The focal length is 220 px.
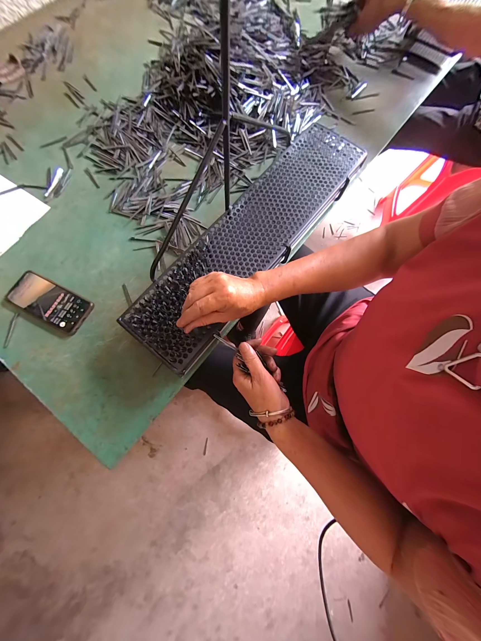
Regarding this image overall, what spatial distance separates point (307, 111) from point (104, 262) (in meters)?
0.656

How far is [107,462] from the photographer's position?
37.6 centimetres

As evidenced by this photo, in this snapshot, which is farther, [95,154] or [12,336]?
[95,154]

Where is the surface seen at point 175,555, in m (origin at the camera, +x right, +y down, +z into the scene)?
(-0.249, 0.897, 0.838)

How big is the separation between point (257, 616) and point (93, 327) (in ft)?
4.016

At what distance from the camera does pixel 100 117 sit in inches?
22.50

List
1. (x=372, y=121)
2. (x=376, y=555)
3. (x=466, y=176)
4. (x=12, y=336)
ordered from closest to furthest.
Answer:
(x=376, y=555), (x=12, y=336), (x=372, y=121), (x=466, y=176)

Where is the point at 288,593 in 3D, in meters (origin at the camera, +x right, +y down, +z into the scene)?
(0.188, 1.068, 0.858)

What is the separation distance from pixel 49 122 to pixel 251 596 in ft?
5.484

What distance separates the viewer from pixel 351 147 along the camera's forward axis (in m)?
0.487

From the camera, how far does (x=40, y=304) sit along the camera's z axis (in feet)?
1.445

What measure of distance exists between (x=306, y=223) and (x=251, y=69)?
47.9cm

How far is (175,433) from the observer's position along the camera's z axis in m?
0.949

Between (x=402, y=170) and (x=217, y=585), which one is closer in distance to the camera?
(x=217, y=585)

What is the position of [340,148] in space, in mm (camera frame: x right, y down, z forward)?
(221, -380, 484)

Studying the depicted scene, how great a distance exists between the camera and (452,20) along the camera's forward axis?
1.618 feet

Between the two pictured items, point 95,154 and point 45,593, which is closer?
point 95,154

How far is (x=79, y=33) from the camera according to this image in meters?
0.655

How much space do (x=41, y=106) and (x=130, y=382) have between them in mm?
776

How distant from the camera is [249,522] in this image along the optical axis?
0.871 metres

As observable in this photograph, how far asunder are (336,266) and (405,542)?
1.161ft

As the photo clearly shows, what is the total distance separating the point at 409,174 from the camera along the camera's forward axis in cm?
117.1

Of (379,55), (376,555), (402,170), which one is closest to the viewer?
(376,555)
